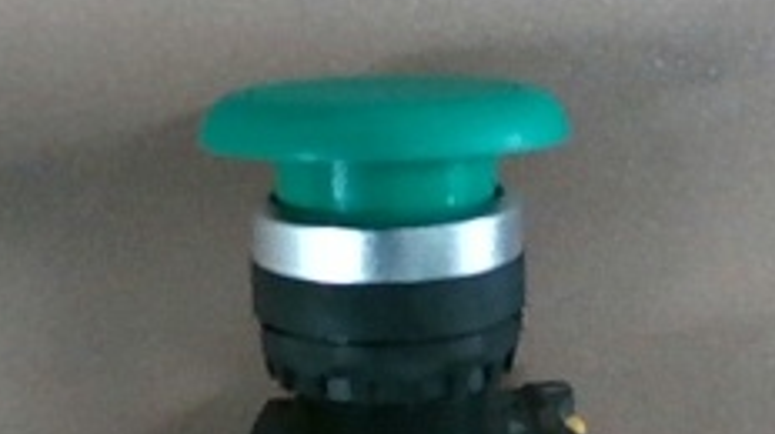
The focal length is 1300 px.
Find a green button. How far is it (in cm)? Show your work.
Pixel: (372, 151)
Edges: (212, 151), (529, 151)
Size in the image = 529 - 212 = 317 px
Real size: about 3.3 cm
Distance from the camera = focal length * real size / size in the image = 1300 * 3.3 / 317 = 13.5 cm
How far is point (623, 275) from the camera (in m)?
0.165
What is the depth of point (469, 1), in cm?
15.9
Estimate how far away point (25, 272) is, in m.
0.161
